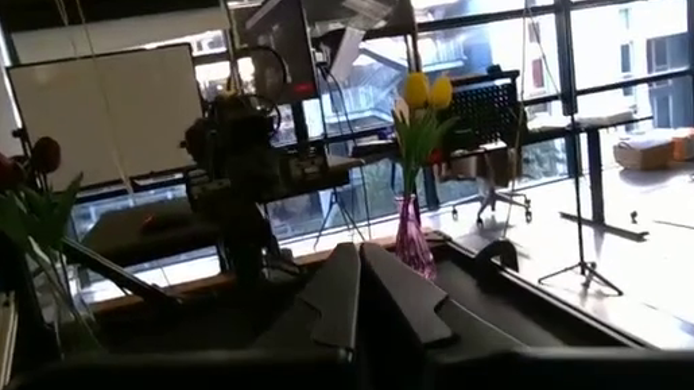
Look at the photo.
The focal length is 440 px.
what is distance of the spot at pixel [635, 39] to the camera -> 14.1ft.
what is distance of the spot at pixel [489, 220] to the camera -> 11.7ft.
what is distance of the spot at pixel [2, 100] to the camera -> 9.7ft.
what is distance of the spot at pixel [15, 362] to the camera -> 2.1ft.
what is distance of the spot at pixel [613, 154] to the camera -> 14.0ft.
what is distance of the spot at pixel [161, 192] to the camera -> 9.9ft.
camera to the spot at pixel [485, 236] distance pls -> 10.9ft.
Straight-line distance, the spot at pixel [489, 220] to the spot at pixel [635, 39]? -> 8.0ft.
